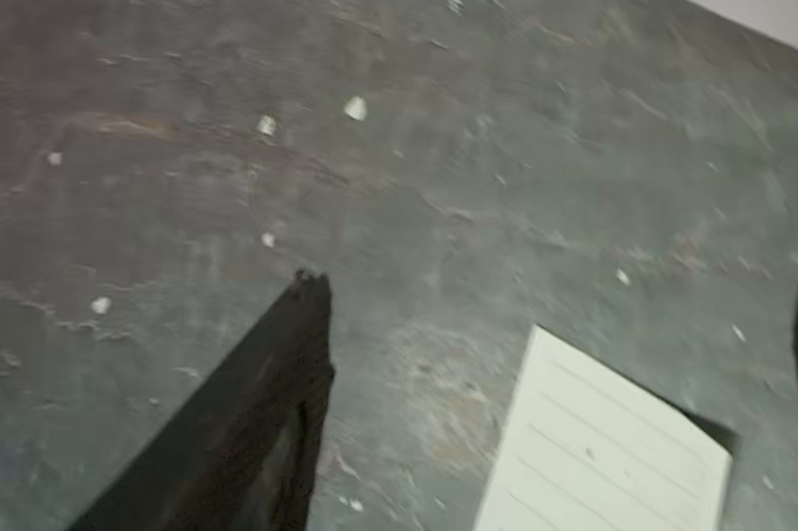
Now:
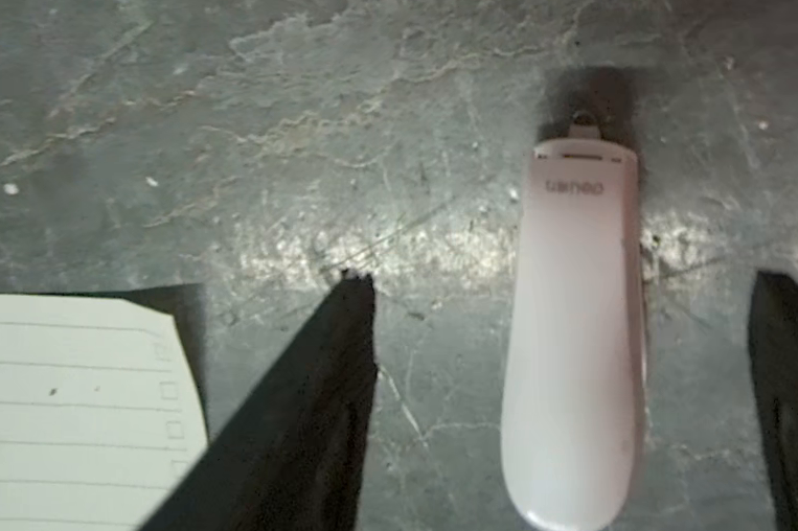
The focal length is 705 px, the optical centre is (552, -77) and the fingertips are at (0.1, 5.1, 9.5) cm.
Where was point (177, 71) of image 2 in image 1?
[793, 258]
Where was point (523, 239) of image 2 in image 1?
out of view
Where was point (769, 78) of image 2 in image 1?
out of view
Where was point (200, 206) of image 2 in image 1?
[773, 374]
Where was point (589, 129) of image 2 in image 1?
out of view
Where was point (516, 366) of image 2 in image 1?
out of view
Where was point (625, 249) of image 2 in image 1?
out of view
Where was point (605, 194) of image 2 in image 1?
out of view
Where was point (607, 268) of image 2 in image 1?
out of view
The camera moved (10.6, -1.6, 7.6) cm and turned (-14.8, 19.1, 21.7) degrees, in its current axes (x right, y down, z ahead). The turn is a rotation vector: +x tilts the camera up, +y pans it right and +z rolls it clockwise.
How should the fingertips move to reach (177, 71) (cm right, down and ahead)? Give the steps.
Match in image 1: (793, 258)
Lens distortion: small
Corrected for the turn = (793, 258) rotated by (14.8, -19.1, -21.7) degrees = (605, -12)
Shift in x = 605 − 177 = 428 px
Pixels from centre = 605 − 552 = 53 px
Depth = (focal length × move right − pixels from centre × move ahead) / shift = (705 × 10.6 − 53 × 7.6) / 428 = (7473 − 402.8) / 428 = 7070.2 / 428 = 16.5 cm
Right of the camera ≈ -8.8 cm
Down from the camera ≈ 3.2 cm
From the fingertips = (right, down, depth) − fingertips = (-8.8, 3.2, 16.5) − (0.1, 5.1, 9.5) = (-8.9, -1.9, 7.0) cm
Is that point where the fingertips would close? no
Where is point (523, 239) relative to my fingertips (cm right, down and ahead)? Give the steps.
Match in image 1: out of view, so can't triangulate
Depth by eye ≈ 13.5 cm
Right of the camera ≈ -0.6 cm
Down from the camera ≈ 5.7 cm
From the fingertips = (right, down, depth) − fingertips = (-0.6, 5.7, 13.5) − (0.1, 5.1, 9.5) = (-0.7, 0.6, 4.0) cm
Is that point where the fingertips would close? no
